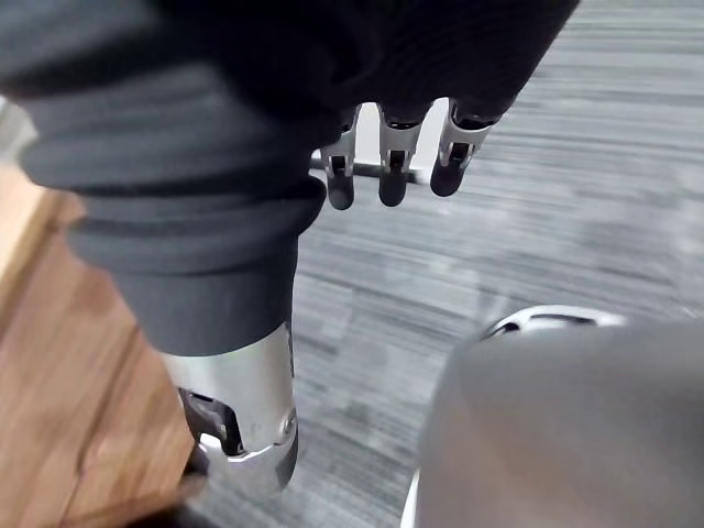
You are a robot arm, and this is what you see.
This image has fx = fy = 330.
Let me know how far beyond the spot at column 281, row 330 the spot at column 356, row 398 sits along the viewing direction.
about 51.2 centimeters

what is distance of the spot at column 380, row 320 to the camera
about 62.0 centimeters

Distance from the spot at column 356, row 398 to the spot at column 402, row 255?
about 28.1 centimeters

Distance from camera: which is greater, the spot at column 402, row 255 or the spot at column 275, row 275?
the spot at column 402, row 255

